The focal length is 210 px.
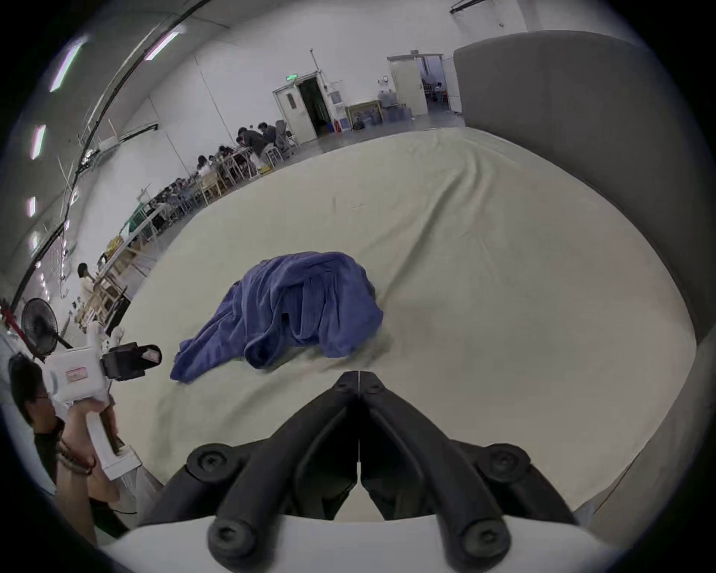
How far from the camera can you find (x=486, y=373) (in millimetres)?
187

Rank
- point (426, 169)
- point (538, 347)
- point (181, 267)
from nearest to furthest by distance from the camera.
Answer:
point (538, 347) → point (426, 169) → point (181, 267)

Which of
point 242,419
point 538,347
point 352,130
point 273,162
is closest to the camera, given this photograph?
point 538,347

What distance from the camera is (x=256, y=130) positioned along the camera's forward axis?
12.535ft

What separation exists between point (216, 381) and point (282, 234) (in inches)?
14.50

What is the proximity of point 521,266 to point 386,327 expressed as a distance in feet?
0.729

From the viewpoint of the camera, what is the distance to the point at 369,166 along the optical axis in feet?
2.217

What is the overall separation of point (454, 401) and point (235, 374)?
0.974 ft

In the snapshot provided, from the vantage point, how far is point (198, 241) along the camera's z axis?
762 millimetres

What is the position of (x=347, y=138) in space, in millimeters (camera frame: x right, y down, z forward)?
(-259, -3620, 4366)

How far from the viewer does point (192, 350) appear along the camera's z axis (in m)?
0.302

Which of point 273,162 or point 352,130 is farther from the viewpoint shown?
point 352,130

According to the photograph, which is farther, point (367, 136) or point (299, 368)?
point (367, 136)

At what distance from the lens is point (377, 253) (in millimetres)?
355

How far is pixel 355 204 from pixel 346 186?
5.69 inches

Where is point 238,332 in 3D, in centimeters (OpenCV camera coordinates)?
(-18.6, 7.1, 29.1)

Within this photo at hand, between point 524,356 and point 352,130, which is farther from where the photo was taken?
point 352,130

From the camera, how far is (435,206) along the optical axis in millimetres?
404

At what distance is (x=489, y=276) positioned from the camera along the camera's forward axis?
0.859 feet

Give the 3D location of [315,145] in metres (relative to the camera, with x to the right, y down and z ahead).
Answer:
(-1.134, -3.754, 4.769)

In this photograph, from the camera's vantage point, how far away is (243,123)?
4924 millimetres

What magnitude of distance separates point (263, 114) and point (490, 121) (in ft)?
23.844

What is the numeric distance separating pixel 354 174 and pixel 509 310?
24.85 inches
